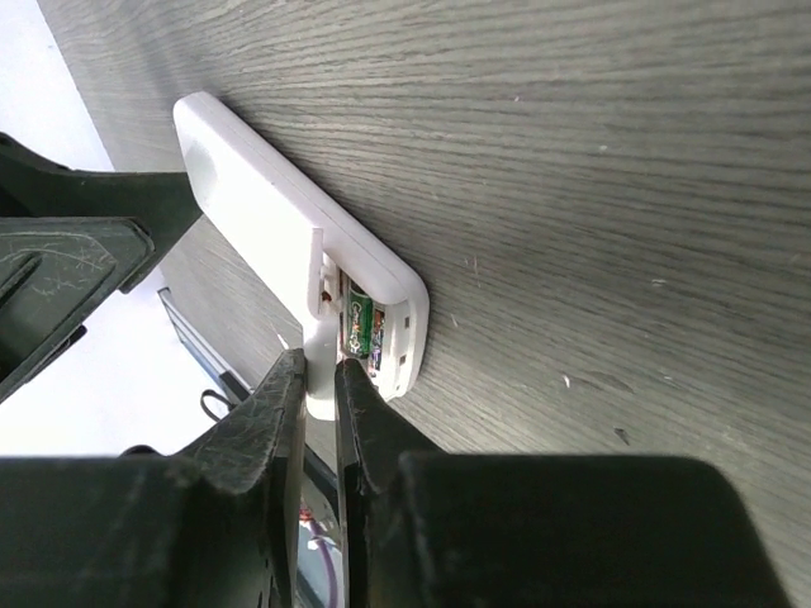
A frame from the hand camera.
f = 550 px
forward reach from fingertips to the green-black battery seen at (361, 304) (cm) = 1.3
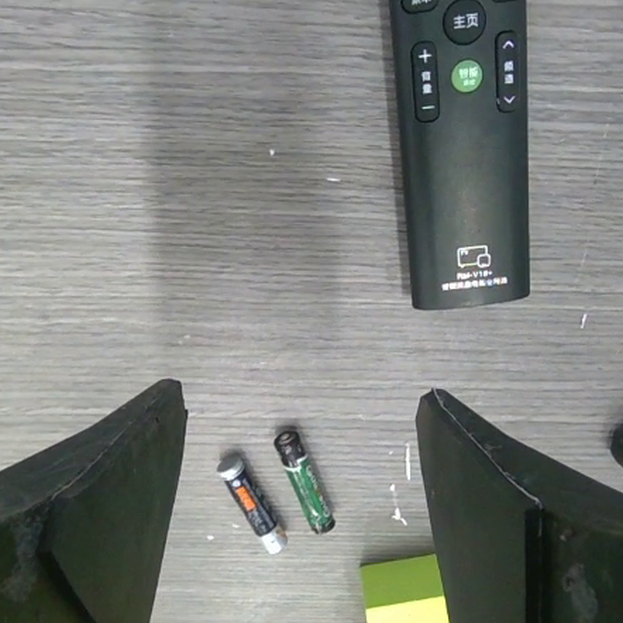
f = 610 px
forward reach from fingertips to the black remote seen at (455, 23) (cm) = 9.7
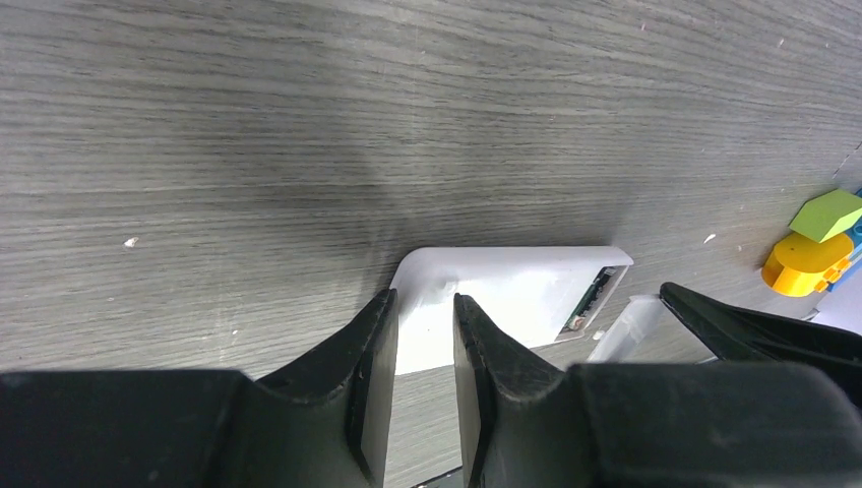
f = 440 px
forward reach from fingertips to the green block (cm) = 14.6
